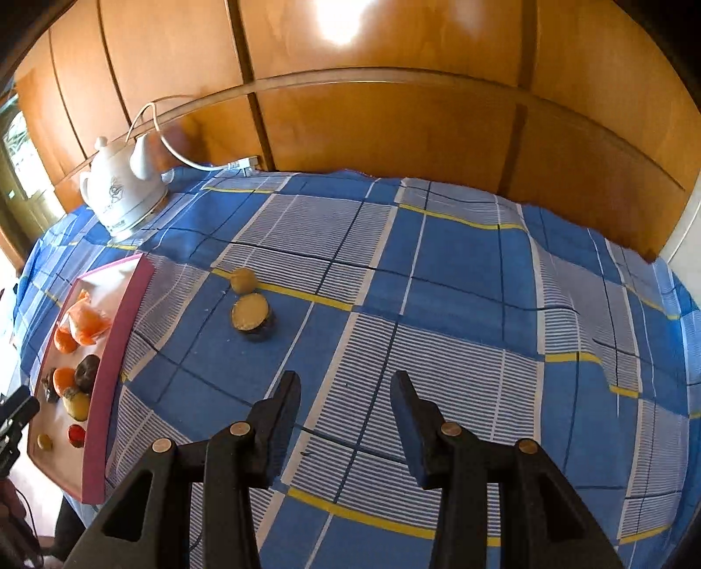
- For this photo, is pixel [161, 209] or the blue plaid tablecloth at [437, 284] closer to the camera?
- The blue plaid tablecloth at [437, 284].
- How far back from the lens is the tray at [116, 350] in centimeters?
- Approximately 20.2 centimetres.
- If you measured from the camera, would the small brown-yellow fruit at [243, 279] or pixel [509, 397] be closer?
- Pixel [509, 397].
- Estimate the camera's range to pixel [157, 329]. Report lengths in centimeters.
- Approximately 23.0 centimetres.
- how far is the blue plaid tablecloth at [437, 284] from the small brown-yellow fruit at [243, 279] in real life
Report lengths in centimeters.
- Approximately 18.1 centimetres.
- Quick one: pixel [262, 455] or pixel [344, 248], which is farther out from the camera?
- Pixel [344, 248].
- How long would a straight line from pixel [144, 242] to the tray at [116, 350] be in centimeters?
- Approximately 19.7 centimetres.
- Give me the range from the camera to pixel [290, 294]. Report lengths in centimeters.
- Approximately 24.7 centimetres.
